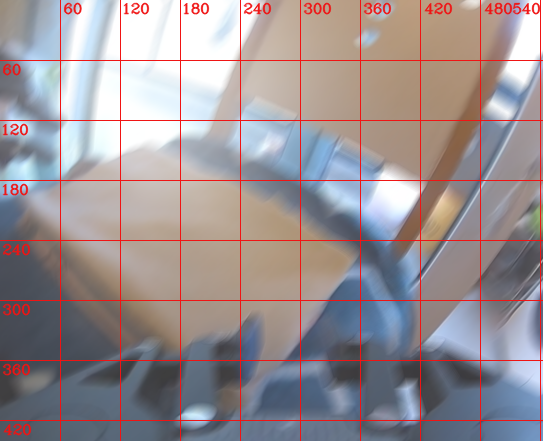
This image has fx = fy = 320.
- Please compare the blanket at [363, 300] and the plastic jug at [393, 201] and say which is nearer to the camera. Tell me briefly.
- It's the blanket.
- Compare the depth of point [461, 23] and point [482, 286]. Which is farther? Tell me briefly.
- I'd go with point [482, 286].
